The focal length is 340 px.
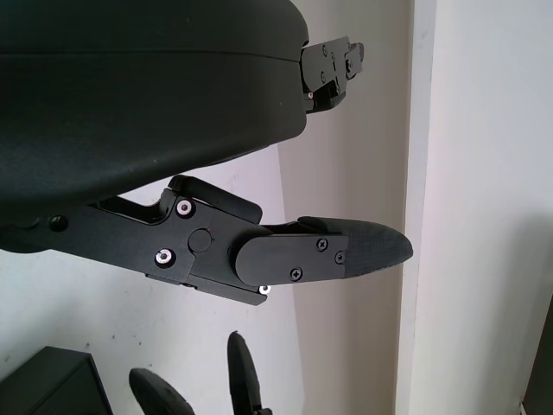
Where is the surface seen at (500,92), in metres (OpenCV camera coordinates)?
(0.283, -0.141, 0.422)

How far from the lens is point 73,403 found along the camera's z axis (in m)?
0.182

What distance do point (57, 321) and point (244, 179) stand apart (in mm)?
292

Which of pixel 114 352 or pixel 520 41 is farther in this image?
pixel 520 41

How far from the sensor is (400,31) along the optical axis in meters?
0.435

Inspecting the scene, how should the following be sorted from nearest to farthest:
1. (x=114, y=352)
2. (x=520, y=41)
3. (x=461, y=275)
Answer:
(x=114, y=352) < (x=520, y=41) < (x=461, y=275)

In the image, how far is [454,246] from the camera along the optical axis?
51.3 centimetres

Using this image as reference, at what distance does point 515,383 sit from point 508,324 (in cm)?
12.1

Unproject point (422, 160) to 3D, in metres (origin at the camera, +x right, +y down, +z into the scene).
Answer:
(0.196, -0.059, 0.452)

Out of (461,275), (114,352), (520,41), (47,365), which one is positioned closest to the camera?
(47,365)

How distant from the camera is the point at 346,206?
55.6cm

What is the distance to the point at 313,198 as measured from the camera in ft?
1.879

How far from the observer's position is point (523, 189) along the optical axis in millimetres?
454

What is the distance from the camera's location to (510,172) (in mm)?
452

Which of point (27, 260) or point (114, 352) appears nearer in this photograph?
point (27, 260)

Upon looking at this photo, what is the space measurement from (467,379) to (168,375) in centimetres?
53.7

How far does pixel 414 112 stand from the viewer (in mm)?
433

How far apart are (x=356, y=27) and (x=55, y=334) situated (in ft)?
1.547

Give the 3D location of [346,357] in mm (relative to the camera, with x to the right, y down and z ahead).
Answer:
(144, 311, 688)

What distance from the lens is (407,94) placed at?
45.7 centimetres

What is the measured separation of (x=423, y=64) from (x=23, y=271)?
1.455 ft

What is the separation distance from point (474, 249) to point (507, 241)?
1.72 inches

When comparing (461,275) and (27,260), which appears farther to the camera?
(461,275)
